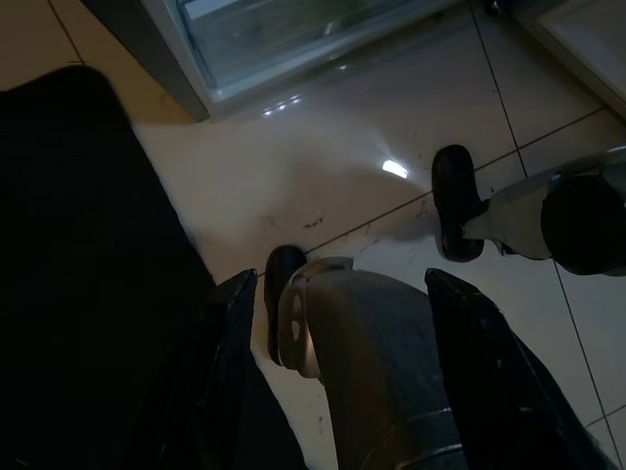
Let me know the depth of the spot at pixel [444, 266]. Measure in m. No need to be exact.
That's 0.67 m.
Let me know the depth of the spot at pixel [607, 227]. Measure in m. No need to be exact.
That's 0.30 m.
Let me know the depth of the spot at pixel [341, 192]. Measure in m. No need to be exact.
That's 0.63 m.
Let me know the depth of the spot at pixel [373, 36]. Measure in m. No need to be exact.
That's 0.55 m.
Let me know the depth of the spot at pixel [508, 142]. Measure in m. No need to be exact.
That's 0.66 m.
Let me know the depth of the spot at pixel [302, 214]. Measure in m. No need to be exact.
That's 0.62 m.
